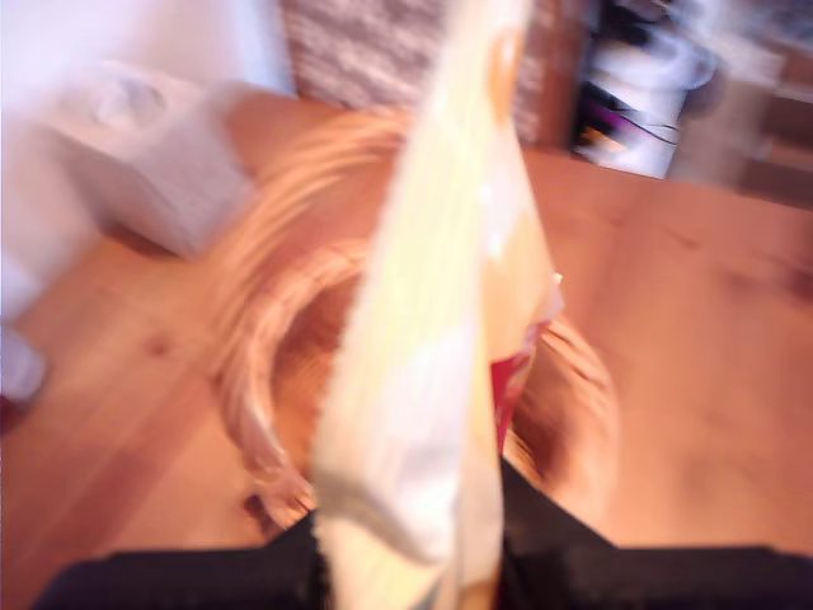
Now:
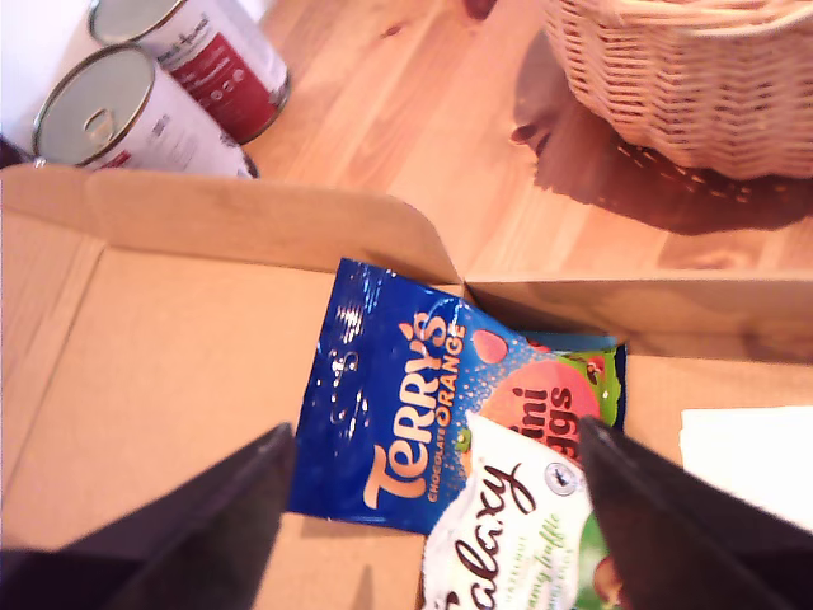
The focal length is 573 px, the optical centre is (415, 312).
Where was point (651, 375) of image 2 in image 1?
out of view
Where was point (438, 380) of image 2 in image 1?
out of view
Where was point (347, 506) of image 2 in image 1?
out of view
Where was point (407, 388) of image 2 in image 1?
out of view
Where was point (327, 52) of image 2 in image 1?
[91, 358]
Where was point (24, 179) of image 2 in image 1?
out of view
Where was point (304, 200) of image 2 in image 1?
out of view
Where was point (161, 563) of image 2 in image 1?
on the gripper
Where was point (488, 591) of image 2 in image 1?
out of view
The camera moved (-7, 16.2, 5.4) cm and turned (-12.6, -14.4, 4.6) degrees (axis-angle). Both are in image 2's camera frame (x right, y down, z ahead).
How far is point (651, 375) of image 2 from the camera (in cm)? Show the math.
Same point in image 1: out of view, so can't triangulate
Depth by eye ≈ 29.5 cm
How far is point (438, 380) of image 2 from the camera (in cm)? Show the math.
Same point in image 1: out of view, so can't triangulate
Depth by eye ≈ 25.3 cm
